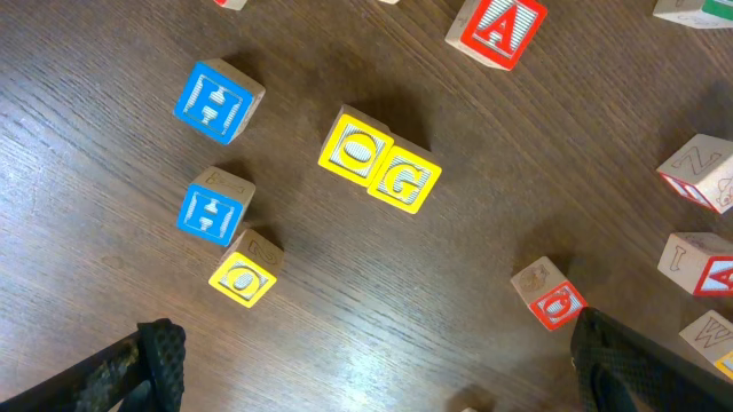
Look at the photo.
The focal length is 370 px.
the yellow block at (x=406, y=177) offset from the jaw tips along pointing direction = 11.6 cm
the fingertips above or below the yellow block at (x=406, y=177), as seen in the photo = below
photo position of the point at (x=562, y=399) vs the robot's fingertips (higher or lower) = lower
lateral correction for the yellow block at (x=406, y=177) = right 2.2 cm
